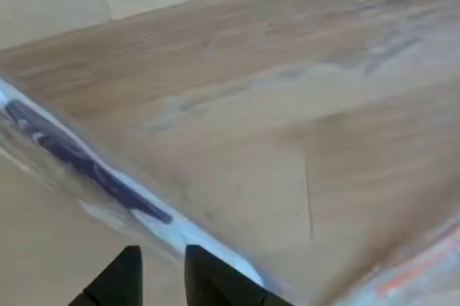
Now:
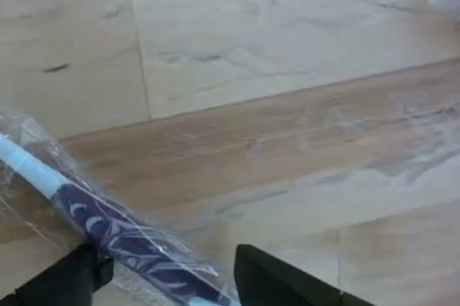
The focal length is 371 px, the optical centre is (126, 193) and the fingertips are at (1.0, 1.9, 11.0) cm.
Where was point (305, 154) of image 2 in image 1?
[261, 49]
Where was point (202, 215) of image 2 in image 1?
[168, 112]
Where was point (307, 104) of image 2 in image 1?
out of view
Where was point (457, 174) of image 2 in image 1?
[415, 63]
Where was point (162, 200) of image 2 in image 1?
[130, 98]
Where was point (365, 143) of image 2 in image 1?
[319, 36]
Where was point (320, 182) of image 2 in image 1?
[278, 77]
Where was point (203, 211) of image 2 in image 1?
[168, 109]
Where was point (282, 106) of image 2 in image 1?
[235, 2]
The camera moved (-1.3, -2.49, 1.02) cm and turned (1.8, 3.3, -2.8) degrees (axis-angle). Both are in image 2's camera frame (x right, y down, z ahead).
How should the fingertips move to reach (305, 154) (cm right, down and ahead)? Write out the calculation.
In image 1: (261, 49)
Lens distortion: small
Without the rotation = (261, 49) rotated by (-1.8, -3.3, 2.8) degrees = (242, 71)
Parallax in y = 71 - 154 = -83 px
Pixels from centre = 71 - 193 = -122 px
Depth = (focal length × move down - pixels from centre × move ahead) / parallax = (371 × (-2.49) - (-122) × 1.02) / (-83) = (-923.79 - (-124.44)) / (-83) = -799.35 / (-83) = 9.6 cm
Right of the camera = (x - centre x) × depth / focal length = (305 - 126) × 9.6 / 371 = 4.6 cm
Down from the camera = (y - centre y) × depth / focal length = (154 - 193) × 9.6 / 371 = -1.0 cm
Offset = (right, down, depth) - fingertips = (4.6, -1.0, 9.6) - (1.0, 1.9, 11.0) = (3.6, -2.9, -1.4) cm
Would the fingertips close on that exact spot? no
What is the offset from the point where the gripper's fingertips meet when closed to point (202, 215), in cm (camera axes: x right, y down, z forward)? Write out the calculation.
In image 1: (168, 112)
Lens distortion: small
Without the rotation = (168, 112) rotated by (-1.8, -3.3, 2.8) degrees = (150, 126)
Parallax in y = 126 - 215 = -89 px
Pixels from centre = 126 - 193 = -67 px
Depth = (focal length × move down - pixels from centre × move ahead) / parallax = (371 × (-2.49) - (-67) × 1.02) / (-89) = (-923.79 - (-68.34)) / (-89) = -855.45 / (-89) = 9.6 cm
Right of the camera = (x - centre x) × depth / focal length = (202 - 126) × 9.6 / 371 = 2.0 cm
Down from the camera = (y - centre y) × depth / focal length = (215 - 193) × 9.6 / 371 = 0.6 cm
Offset = (right, down, depth) - fingertips = (2.0, 0.6, 9.6) - (1.0, 1.9, 11.0) = (1.0, -1.3, -1.4) cm
Would the fingertips close on that exact spot? maybe
